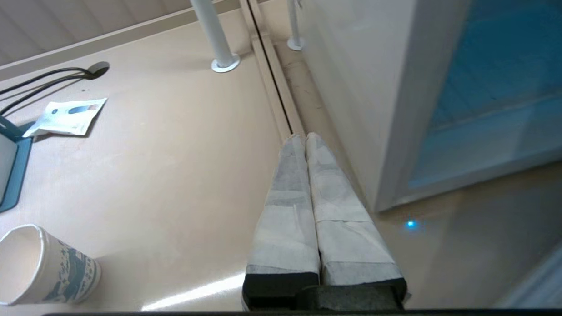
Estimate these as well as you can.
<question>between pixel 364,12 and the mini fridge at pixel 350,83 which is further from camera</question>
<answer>The mini fridge at pixel 350,83.</answer>
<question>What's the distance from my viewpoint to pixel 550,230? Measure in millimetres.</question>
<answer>~321 millimetres.</answer>
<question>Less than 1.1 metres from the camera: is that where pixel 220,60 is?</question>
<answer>Yes.</answer>
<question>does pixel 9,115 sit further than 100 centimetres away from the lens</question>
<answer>No.</answer>
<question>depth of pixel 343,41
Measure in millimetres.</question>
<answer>~279 millimetres.</answer>
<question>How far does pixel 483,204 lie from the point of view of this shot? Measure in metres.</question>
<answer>~0.35 metres.</answer>
